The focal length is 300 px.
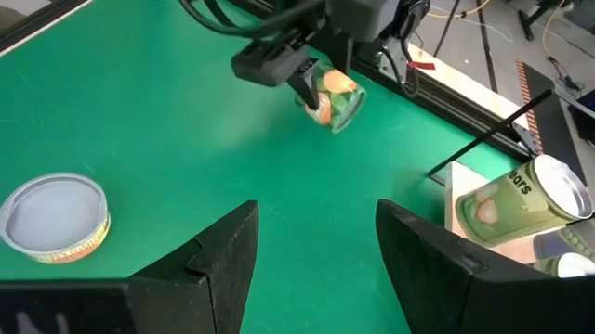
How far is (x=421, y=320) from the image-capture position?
0.255ft

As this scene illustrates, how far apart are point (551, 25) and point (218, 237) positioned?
530.6cm

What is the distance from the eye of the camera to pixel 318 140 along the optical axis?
39.5cm

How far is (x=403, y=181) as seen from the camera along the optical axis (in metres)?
0.41

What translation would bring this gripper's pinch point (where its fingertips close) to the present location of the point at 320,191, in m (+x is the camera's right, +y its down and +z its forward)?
(0.019, 0.012, 0.247)

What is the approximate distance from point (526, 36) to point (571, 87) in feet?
2.56

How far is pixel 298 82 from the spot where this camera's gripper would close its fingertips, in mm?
214

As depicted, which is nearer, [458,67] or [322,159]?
[322,159]

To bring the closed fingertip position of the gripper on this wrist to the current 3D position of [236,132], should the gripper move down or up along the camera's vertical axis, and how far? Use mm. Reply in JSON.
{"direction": "up", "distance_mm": 58}

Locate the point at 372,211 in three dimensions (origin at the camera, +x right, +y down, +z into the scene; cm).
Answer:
(9.4, 5.5, 36.9)

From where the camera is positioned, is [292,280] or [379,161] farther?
[379,161]

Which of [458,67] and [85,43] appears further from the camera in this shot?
[458,67]

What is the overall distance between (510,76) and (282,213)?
10.678 ft

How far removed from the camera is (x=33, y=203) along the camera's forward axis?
8.74 inches

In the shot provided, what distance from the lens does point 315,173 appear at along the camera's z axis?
14.42 inches

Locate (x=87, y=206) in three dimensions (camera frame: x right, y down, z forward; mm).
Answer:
(-162, 32, 234)

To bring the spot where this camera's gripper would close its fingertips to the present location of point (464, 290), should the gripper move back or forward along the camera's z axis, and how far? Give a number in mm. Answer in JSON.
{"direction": "back", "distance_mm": 48}

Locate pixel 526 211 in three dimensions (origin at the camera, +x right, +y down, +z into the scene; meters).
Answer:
(0.226, 0.044, 0.291)

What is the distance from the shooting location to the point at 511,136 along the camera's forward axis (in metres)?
0.56

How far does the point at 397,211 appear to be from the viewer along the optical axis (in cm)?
9.3

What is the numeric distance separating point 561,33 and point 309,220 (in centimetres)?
512.2

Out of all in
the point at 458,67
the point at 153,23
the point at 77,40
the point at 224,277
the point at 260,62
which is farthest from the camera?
the point at 458,67

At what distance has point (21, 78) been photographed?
0.970 feet

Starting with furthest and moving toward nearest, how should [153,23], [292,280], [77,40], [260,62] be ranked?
[153,23]
[77,40]
[292,280]
[260,62]

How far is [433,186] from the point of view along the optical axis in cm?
43.1

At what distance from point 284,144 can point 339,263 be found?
0.15 m

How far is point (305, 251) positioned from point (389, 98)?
1.016 feet
